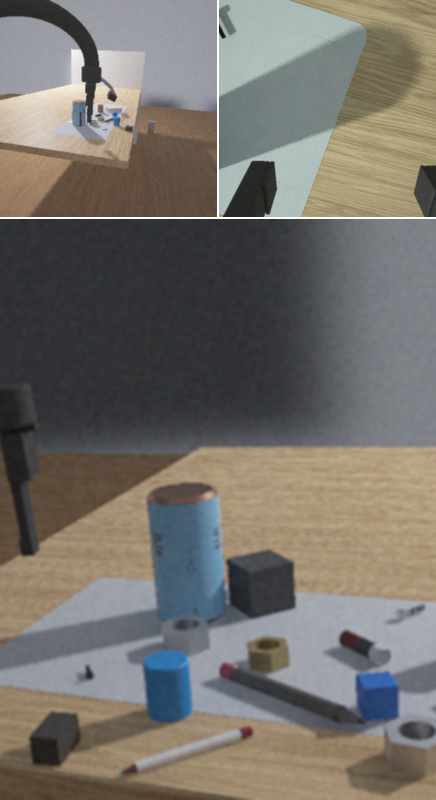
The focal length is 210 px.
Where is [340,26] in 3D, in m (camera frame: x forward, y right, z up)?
(0.155, 0.009, 0.061)

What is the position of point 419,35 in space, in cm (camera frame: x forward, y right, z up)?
(15.4, 6.8, 5.4)

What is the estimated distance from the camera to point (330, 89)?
0.18m

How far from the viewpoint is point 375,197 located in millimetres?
227

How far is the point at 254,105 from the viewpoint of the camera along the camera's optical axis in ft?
0.62

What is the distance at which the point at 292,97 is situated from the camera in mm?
182

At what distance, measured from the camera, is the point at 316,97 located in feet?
0.59

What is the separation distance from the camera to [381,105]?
0.592ft

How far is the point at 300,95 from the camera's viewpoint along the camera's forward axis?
0.18m

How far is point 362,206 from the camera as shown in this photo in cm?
23.4

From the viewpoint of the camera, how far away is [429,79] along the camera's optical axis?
0.17 meters
